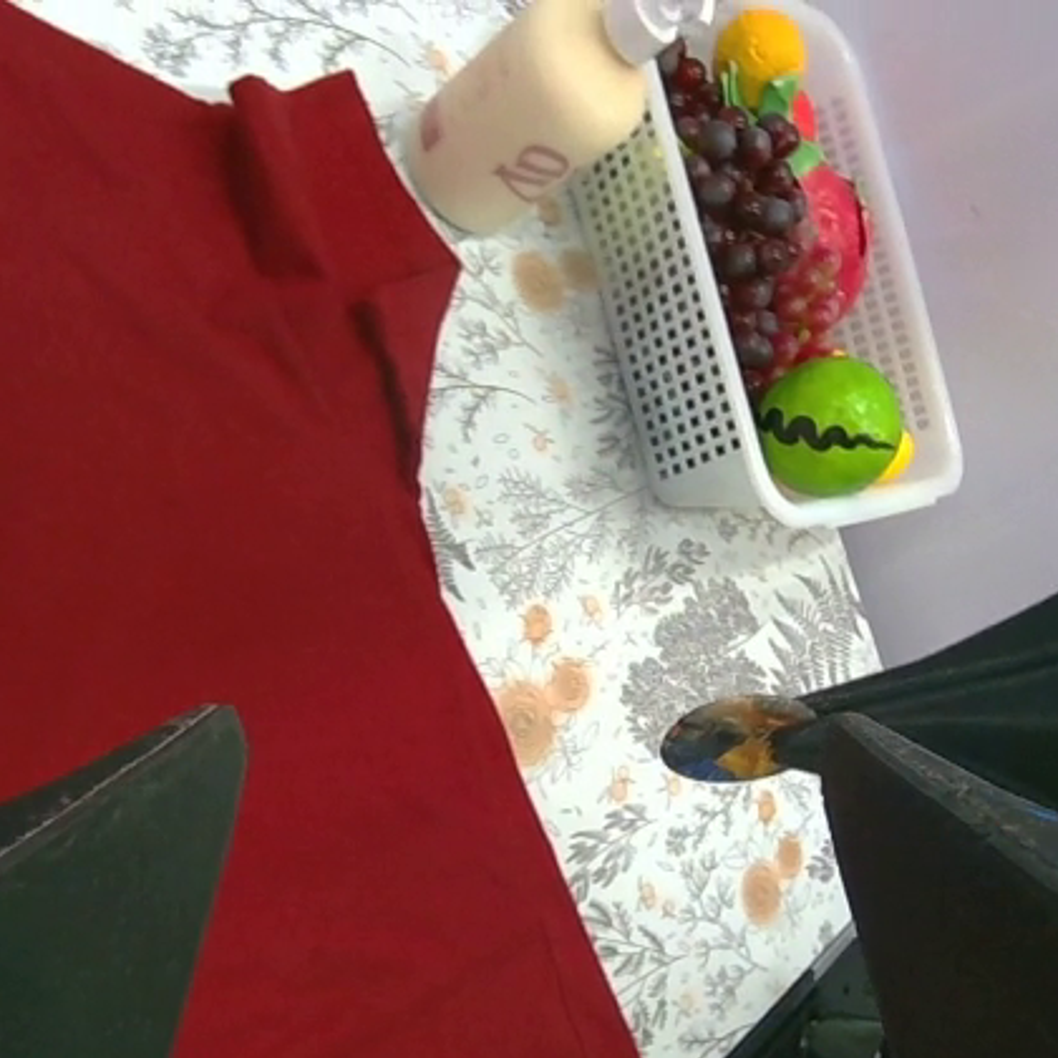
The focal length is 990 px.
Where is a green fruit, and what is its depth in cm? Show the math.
Position in the image: (827, 421)
Opposite edges: (813, 361), (846, 493)
Size in the image = sqrt((846 - 813)^2 + (493 - 361)^2) = 136 px
Real size: about 7.8 cm
Distance = focal length * real size / size in the image = 990 * 7.8 / 136 = 56.8 cm
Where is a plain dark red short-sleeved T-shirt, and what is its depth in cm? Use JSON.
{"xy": [94, 328], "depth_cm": 39.8}
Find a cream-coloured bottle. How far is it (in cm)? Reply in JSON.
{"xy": [547, 99], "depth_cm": 46.7}
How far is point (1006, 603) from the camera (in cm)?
74.5
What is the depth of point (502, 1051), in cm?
47.1
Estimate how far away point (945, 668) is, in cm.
24.9
